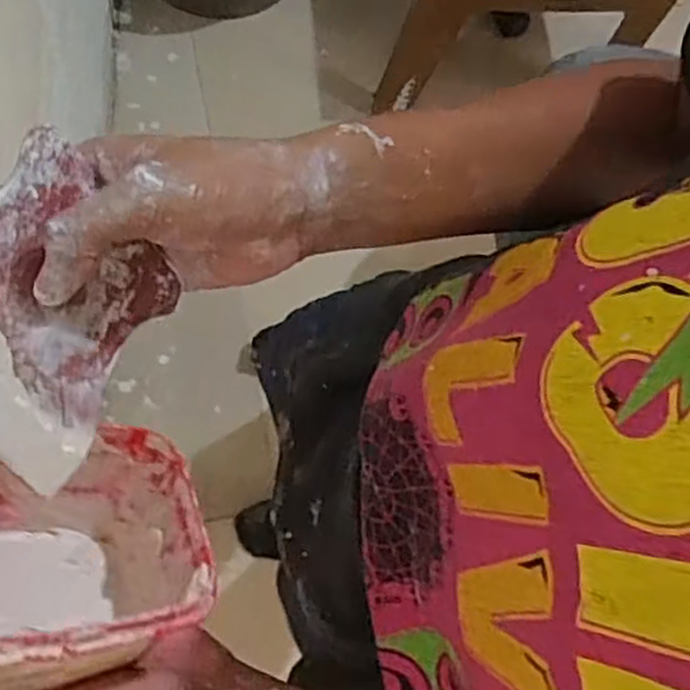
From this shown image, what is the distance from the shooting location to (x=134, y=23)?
1582 millimetres

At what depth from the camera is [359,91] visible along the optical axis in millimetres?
1679

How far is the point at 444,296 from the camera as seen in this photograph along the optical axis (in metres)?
0.399

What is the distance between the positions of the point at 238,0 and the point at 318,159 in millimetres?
1437

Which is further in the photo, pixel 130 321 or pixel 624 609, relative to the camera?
pixel 130 321

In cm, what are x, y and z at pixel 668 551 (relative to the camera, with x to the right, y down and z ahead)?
(8.9, 5.6, 24.1)

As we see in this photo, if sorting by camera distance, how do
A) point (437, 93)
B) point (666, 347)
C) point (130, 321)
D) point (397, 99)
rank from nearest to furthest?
point (666, 347) < point (130, 321) < point (397, 99) < point (437, 93)

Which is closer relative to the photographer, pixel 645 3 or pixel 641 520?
pixel 641 520

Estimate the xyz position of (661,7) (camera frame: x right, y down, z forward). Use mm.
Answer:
(584, -631, 1431)

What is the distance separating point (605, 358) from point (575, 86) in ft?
0.639

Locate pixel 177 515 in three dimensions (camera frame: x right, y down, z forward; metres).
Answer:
(-0.082, 0.080, 0.374)

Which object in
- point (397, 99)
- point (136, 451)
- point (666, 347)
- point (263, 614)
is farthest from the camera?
point (397, 99)

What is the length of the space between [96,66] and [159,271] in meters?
1.436

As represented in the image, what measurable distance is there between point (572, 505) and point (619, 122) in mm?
209

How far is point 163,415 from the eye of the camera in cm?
143.0

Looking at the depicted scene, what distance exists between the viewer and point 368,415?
388mm

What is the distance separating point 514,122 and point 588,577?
211 mm

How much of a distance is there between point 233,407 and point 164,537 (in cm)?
109.3

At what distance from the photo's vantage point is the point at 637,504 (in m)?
0.252

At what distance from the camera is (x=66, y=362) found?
30.3 centimetres

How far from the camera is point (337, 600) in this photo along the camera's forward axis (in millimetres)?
486

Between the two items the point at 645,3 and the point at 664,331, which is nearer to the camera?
the point at 664,331

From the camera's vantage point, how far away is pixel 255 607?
135.0 centimetres
